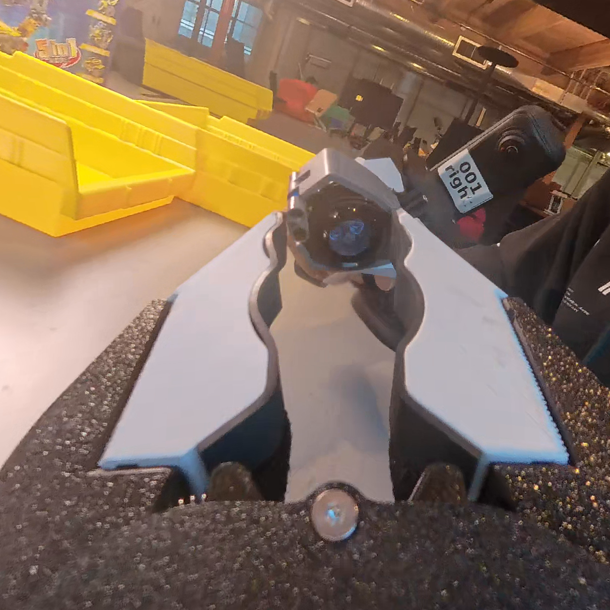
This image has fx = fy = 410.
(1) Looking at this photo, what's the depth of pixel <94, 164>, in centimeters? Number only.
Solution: 53.3
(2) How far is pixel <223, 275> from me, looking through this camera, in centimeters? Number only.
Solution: 10.4
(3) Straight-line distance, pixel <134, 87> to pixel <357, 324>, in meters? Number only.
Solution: 0.831
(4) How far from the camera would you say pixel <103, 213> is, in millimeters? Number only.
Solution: 380
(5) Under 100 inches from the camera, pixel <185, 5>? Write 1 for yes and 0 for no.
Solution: 0
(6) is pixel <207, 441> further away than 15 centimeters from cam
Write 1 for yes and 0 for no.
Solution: 0
